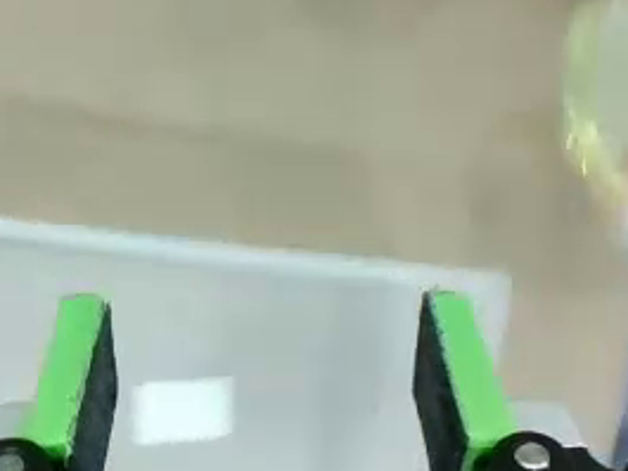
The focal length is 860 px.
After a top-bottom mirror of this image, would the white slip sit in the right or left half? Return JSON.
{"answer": "left"}
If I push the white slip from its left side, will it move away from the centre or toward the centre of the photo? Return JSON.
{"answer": "toward the centre"}
